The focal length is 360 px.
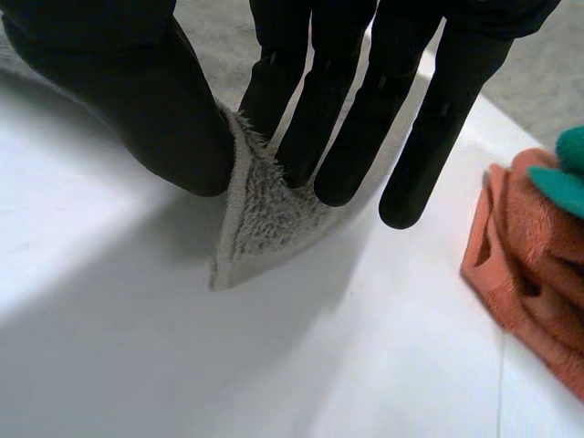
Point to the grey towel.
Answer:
[256,219]

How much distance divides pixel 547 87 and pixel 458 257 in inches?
17.06

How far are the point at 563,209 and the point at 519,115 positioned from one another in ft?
1.34

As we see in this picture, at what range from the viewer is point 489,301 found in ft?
0.73

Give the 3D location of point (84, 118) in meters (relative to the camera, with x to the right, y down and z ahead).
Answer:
(-0.097, -0.046, 0.169)

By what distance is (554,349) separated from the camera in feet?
0.70

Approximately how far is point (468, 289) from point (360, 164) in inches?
5.97

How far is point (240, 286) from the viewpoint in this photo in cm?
15.4

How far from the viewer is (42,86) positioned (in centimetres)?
16.6

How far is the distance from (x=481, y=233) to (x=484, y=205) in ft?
0.14

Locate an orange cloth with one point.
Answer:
[539, 275]

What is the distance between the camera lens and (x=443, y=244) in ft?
0.81

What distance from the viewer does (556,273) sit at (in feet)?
0.68

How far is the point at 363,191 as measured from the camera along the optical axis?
0.754 ft

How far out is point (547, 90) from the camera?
0.52m

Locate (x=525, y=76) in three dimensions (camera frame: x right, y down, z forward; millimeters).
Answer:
(347, -205, 522)
